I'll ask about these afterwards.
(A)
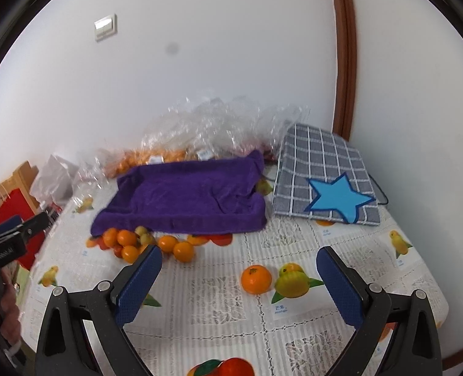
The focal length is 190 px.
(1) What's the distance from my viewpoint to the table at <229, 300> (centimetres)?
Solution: 22.9 cm.
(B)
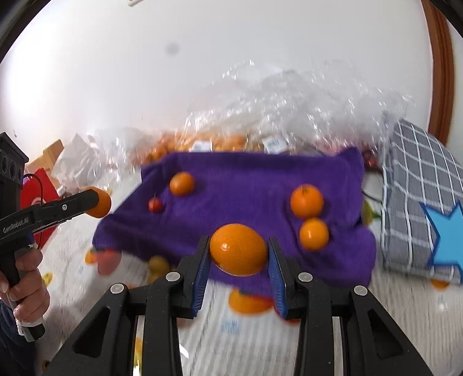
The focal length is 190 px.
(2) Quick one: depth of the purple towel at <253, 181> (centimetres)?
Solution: 30.6 cm.
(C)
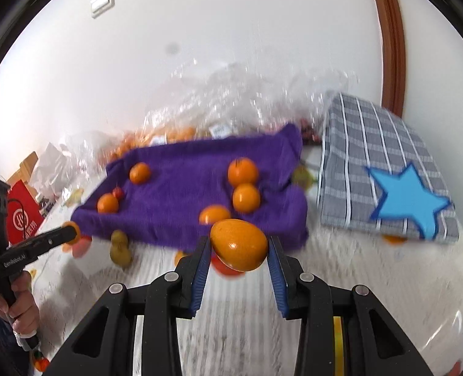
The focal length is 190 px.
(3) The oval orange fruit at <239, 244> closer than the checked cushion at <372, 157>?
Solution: Yes.
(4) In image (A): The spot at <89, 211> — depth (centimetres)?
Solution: 40.1 cm.
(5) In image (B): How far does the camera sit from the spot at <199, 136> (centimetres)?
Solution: 42.1 cm.
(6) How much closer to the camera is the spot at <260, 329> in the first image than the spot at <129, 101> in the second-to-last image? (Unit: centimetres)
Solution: 29.7 cm.
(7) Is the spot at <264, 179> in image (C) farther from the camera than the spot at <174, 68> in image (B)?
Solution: No.
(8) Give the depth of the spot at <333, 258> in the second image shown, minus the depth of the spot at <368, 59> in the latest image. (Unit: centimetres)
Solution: -16.1 cm.
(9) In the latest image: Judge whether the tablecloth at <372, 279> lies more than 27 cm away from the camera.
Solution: No.
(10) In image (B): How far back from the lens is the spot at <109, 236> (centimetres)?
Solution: 22.8 cm.
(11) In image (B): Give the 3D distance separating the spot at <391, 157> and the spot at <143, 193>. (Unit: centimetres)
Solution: 41.6 cm.
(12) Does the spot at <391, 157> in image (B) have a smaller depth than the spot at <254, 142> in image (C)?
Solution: Yes.
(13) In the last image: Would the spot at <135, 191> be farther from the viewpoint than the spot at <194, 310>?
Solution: Yes.
